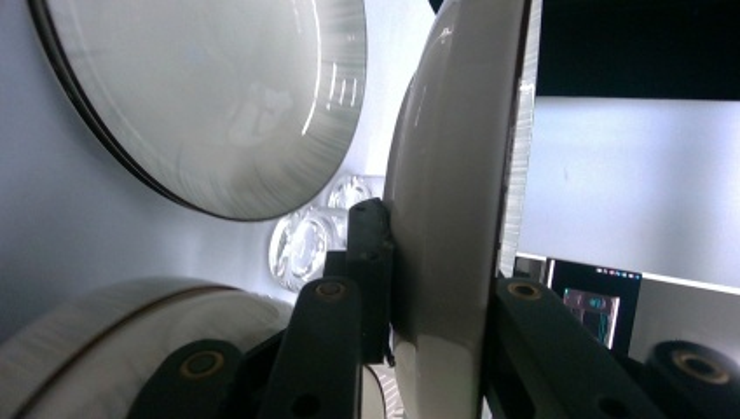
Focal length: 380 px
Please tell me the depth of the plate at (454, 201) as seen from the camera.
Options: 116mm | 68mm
68mm
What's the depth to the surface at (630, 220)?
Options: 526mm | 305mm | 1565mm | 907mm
1565mm
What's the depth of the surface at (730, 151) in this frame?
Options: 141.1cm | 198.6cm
141.1cm
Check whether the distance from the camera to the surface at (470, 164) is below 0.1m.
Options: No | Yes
Yes
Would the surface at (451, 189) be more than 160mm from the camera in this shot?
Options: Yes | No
No
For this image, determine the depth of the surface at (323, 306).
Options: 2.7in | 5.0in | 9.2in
2.7in
